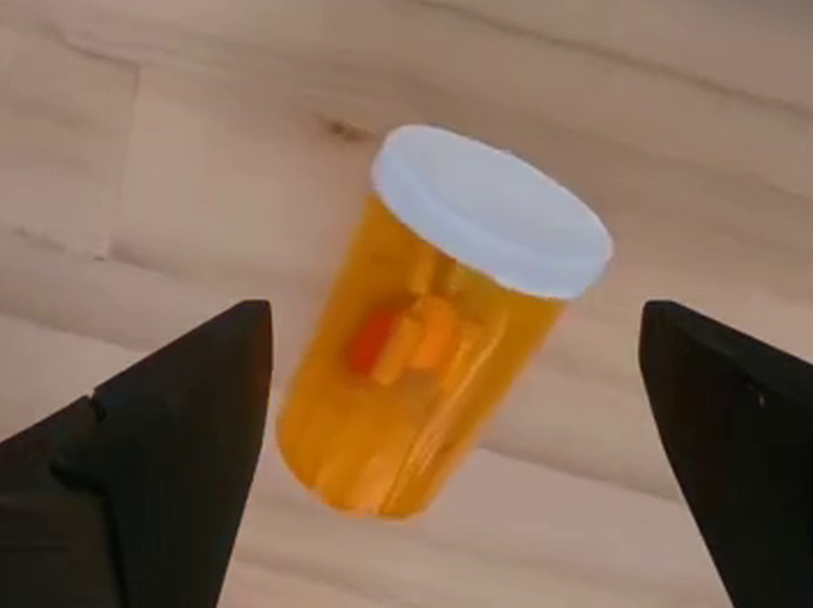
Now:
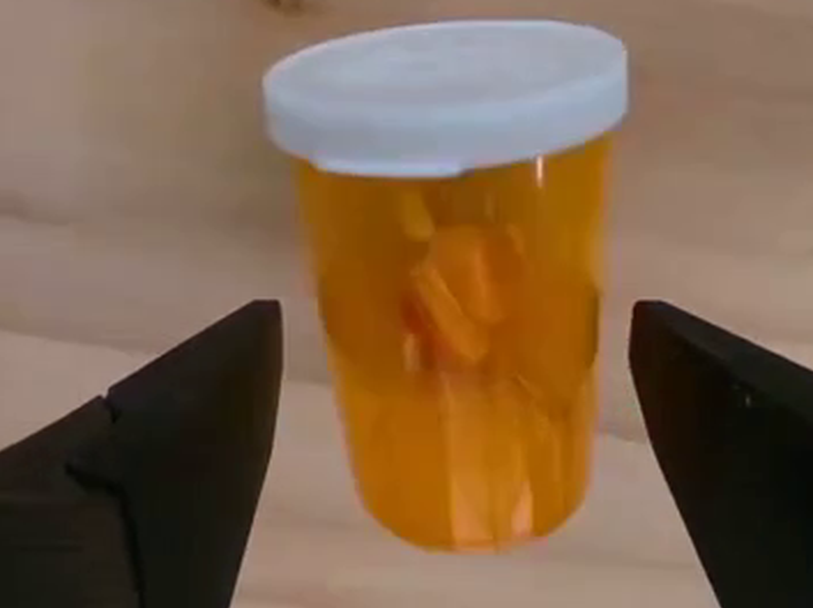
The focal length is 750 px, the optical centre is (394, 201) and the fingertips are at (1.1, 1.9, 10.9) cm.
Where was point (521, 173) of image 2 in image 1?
[496, 291]
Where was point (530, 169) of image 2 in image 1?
[503, 292]
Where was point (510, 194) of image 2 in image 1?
[482, 300]
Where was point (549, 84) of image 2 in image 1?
[551, 247]
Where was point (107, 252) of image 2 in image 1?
[194, 296]
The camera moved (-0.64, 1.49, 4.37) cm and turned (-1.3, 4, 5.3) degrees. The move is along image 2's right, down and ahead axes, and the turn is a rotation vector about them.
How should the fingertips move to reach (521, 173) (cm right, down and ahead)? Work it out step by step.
In image 1: (496, 291)
Lens distortion: small
Without the rotation = (496, 291) rotated by (1.3, -4, -5.3) degrees = (450, 266)
Disparity in y = 266 - 173 = 93 px
Pixels from centre = 266 - 201 = 65 px
Depth = (focal length * move down - pixels from centre * move ahead) / disparity = (750 * 1.49 - 65 * 4.37) / 93 = (1117.5 - 284.05) / 93 = 833.45 / 93 = 9.0 cm
Right of the camera = (x - centre x) * depth / focal length = (521 - 394) * 9.0 / 750 = 1.5 cm
Down from the camera = (y - centre y) * depth / focal length = (173 - 201) * 9.0 / 750 = -0.3 cm
From the fingertips = (right, down, depth) - fingertips = (1.5, -0.3, 9.0) - (1.1, 1.9, 10.9) = (0.4, -2.2, -1.9) cm
Is that point where the fingertips would close? no
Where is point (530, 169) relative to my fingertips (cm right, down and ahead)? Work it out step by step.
In image 1: (503, 292)
Lens distortion: small
Without the rotation = (503, 292) rotated by (1.3, -4, -5.3) degrees = (457, 266)
Disparity in y = 266 - 169 = 97 px
Pixels from centre = 266 - 201 = 65 px
Depth = (focal length * move down - pixels from centre * move ahead) / disparity = (750 * 1.49 - 65 * 4.37) / 97 = (1117.5 - 284.05) / 97 = 833.45 / 97 = 8.6 cm
Right of the camera = (x - centre x) * depth / focal length = (530 - 394) * 8.6 / 750 = 1.6 cm
Down from the camera = (y - centre y) * depth / focal length = (169 - 201) * 8.6 / 750 = -0.4 cm
From the fingertips = (right, down, depth) - fingertips = (1.6, -0.4, 8.6) - (1.1, 1.9, 10.9) = (0.5, -2.3, -2.3) cm
Is that point where the fingertips would close? no
